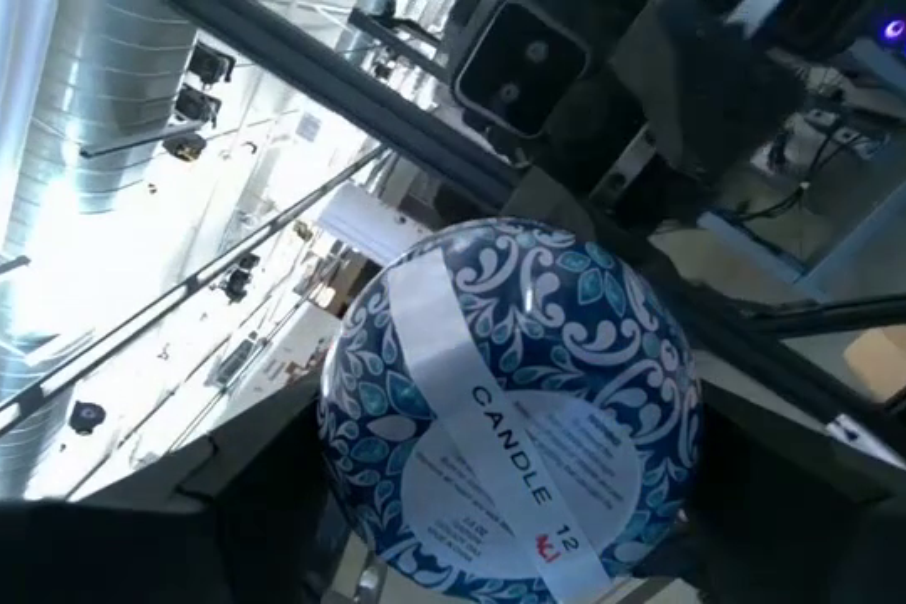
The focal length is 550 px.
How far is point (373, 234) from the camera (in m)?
5.030
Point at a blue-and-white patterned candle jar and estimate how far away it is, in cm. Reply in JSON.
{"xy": [505, 426], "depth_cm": 7.8}
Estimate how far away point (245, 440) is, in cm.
7.4
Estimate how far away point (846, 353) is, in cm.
65.3
